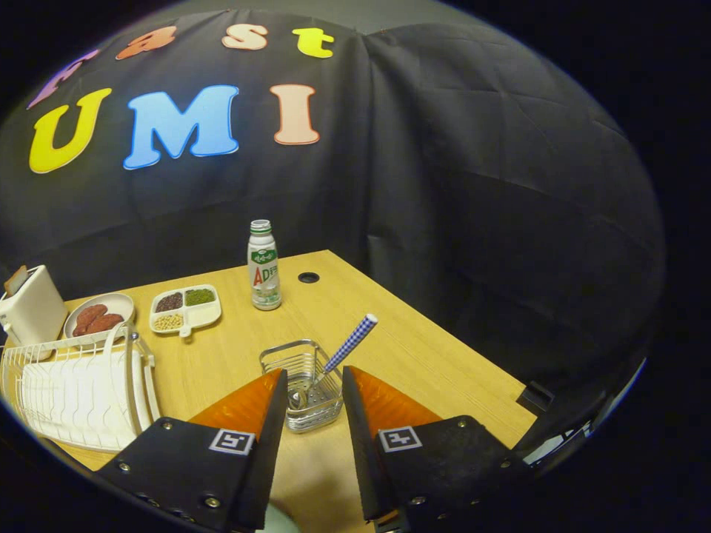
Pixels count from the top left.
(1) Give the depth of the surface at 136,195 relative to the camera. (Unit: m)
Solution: 0.433 m
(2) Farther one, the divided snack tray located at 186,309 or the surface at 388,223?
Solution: The surface at 388,223
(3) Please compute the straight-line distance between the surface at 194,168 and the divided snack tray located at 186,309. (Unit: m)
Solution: 0.465 m
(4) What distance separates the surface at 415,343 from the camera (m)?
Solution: 0.424 m
